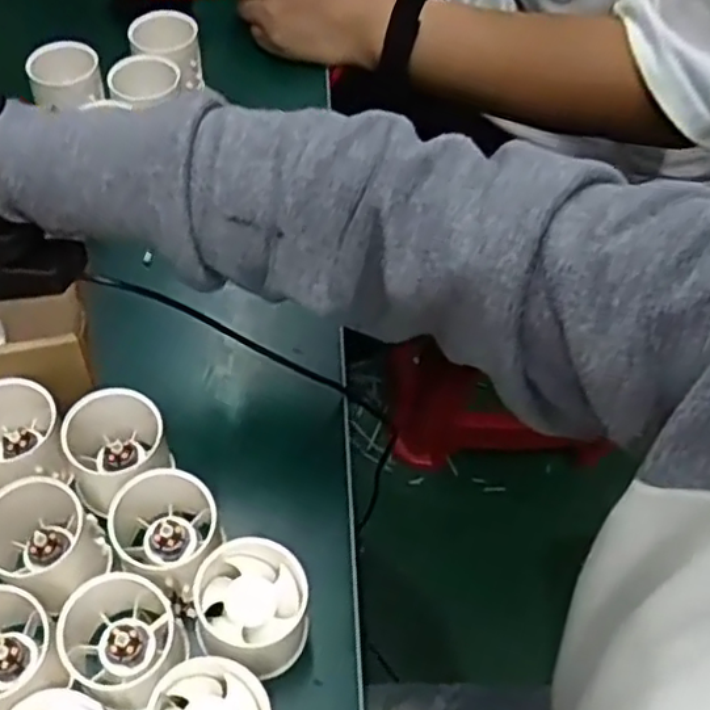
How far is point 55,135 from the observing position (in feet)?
1.156

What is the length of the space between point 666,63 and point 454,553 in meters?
0.839

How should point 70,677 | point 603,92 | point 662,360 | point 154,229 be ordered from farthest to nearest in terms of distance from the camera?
1. point 603,92
2. point 154,229
3. point 70,677
4. point 662,360

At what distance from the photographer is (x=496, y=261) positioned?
0.299 meters

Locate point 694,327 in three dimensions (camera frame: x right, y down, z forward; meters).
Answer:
(0.103, -0.007, 0.263)

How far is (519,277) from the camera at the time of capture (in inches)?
11.60

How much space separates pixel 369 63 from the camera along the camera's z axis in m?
0.673

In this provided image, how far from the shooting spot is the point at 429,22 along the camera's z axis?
2.078 feet

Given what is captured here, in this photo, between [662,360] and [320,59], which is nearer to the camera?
[662,360]

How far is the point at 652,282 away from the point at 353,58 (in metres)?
0.462

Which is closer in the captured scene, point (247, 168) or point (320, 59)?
point (247, 168)

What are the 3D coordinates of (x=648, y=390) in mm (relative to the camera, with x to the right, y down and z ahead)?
(96, 13, 278)

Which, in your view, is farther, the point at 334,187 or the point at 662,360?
the point at 334,187

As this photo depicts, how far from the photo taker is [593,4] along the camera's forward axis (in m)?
0.714

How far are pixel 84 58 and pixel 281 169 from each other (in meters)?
0.332

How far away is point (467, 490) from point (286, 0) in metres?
0.804

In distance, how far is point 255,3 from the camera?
648 millimetres

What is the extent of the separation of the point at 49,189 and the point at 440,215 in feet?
0.580

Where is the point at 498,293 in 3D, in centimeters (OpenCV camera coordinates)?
(5.0, -2.2, 30.0)

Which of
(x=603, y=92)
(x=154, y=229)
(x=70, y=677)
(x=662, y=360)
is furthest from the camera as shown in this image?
(x=603, y=92)

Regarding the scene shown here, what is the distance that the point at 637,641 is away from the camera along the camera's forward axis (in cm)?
29.3

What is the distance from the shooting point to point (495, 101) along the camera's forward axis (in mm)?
669

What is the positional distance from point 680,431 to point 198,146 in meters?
0.224
